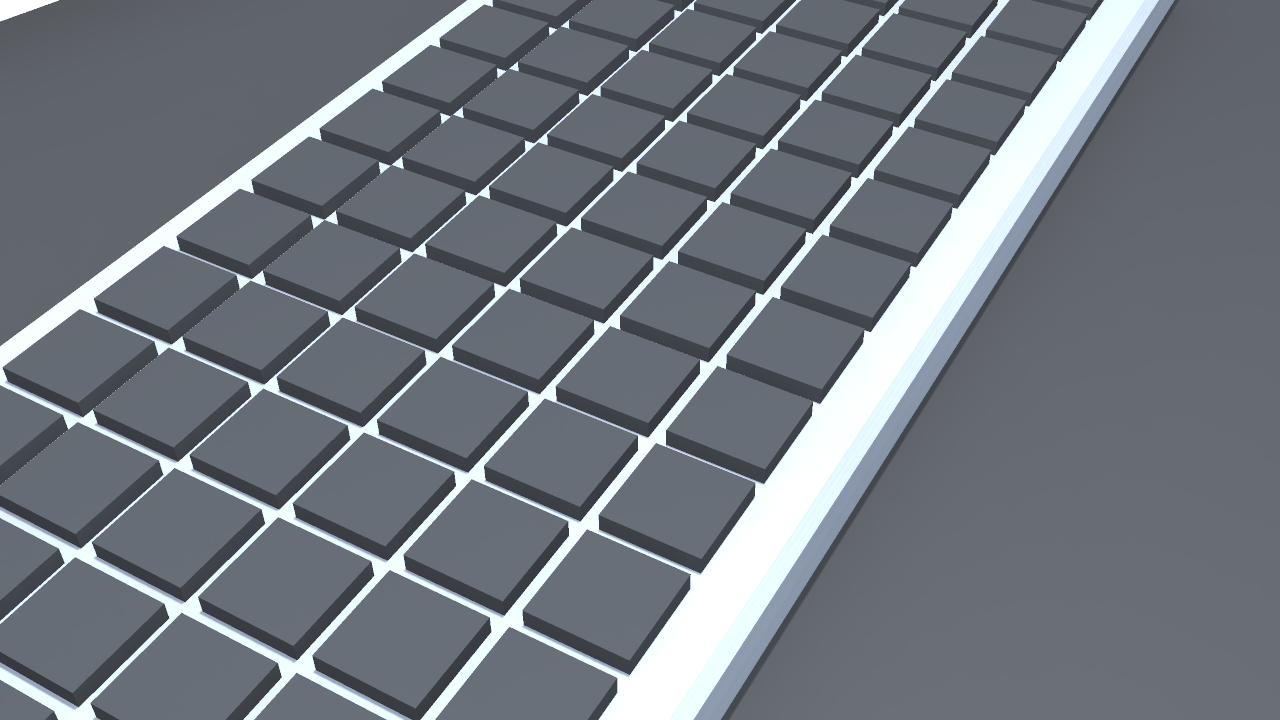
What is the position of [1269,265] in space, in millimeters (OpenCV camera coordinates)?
(115, -17, 271)

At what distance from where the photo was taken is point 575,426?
217 mm

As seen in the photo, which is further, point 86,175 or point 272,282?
point 86,175

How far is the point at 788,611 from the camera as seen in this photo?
0.21 m

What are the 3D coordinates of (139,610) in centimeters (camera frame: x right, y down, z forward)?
(-6.5, 3.2, 19.2)

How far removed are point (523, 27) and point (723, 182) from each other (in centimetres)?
6.6

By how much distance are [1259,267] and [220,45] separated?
0.729 ft

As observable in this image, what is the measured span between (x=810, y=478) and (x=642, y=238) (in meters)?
0.06

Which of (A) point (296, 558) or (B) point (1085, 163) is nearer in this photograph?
(A) point (296, 558)

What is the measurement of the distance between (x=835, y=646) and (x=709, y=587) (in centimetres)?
2.3

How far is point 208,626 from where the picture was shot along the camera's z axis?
0.636 feet

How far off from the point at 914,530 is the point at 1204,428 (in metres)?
0.05

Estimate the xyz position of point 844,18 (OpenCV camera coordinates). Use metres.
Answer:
(0.042, -0.070, 0.305)

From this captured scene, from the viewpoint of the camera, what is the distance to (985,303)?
26.3 centimetres

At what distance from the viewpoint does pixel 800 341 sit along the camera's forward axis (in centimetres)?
23.0

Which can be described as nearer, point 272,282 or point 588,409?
point 588,409

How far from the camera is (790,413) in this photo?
218 mm

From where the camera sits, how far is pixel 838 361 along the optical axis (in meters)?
0.23

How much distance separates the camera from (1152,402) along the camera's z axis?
244 mm

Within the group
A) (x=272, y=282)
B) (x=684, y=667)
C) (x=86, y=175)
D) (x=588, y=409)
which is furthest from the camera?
(x=86, y=175)

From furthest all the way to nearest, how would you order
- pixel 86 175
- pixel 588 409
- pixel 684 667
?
pixel 86 175
pixel 588 409
pixel 684 667

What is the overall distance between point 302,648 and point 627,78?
0.461ft

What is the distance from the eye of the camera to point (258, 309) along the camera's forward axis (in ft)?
0.78
